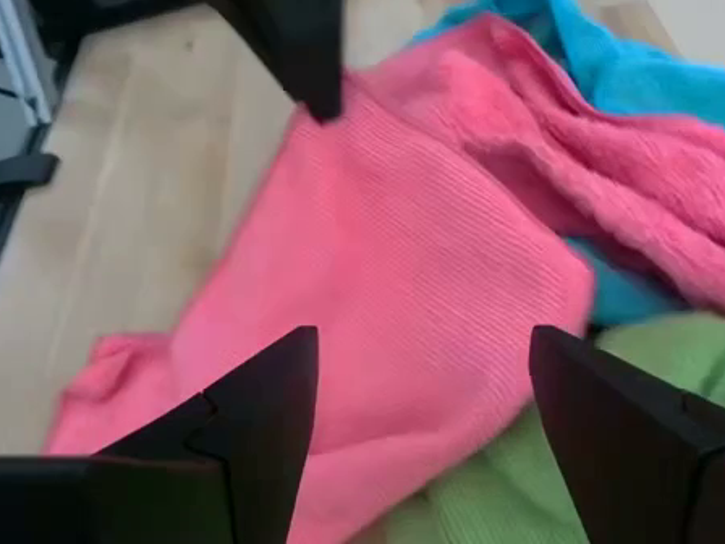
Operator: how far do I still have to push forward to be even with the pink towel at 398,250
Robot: 8.4 cm
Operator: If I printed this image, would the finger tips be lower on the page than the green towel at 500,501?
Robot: no
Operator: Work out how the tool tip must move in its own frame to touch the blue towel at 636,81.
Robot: 11.4 cm right, 4.6 cm up, 17.4 cm forward
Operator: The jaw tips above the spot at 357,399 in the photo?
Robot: yes
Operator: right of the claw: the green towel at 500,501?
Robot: yes
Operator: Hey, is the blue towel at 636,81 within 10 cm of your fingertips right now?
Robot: no
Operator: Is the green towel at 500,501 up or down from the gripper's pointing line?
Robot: down
